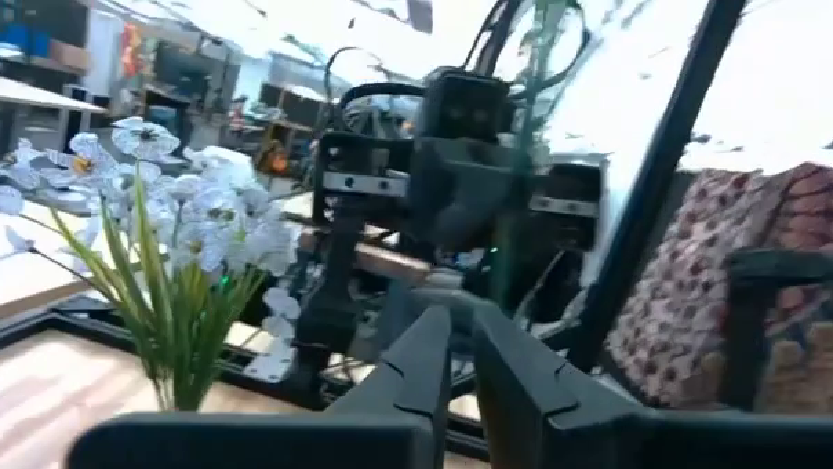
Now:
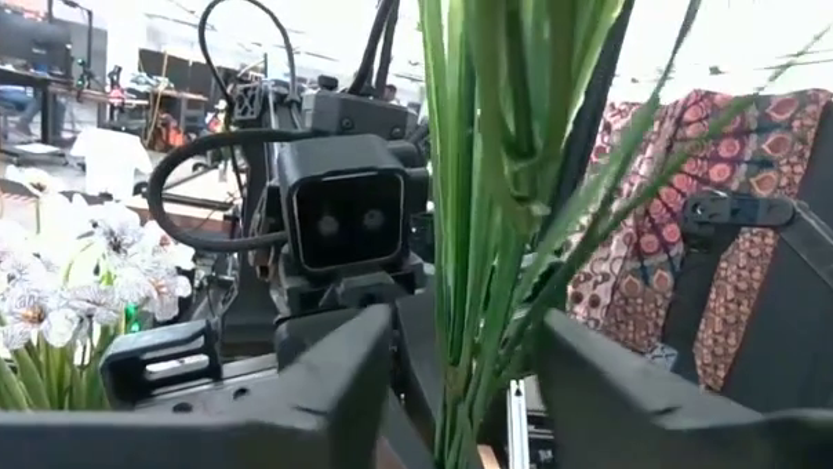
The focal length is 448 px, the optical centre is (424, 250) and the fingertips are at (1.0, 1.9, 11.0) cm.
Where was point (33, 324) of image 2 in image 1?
[193, 253]
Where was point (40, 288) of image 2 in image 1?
[203, 228]
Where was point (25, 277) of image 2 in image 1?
[197, 217]
